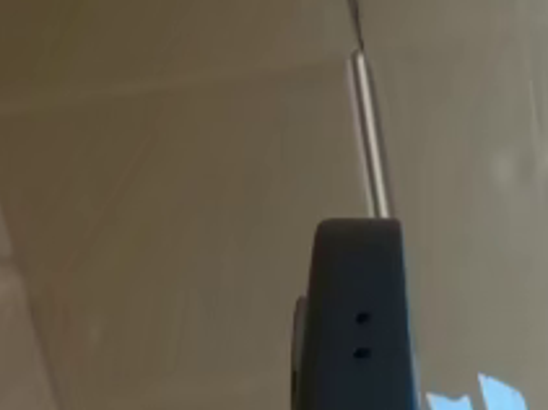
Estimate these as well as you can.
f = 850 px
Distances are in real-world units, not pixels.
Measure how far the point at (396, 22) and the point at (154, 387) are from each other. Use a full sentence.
Measured point to point, the point at (396, 22) and the point at (154, 387) are 52.9 centimeters apart.
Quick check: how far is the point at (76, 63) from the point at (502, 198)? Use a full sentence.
The point at (502, 198) lies at a distance from the point at (76, 63) of about 50.9 centimeters.
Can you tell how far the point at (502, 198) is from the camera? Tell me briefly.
The depth at the point at (502, 198) is 97.7 centimeters.
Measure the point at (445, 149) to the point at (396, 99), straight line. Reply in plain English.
Straight-line distance, the point at (445, 149) to the point at (396, 99): 8.1 centimeters.
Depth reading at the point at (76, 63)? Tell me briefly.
The depth of the point at (76, 63) is 98.0 centimeters.
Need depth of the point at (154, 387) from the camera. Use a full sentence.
Measured from the camera, the point at (154, 387) is 106.1 centimeters away.
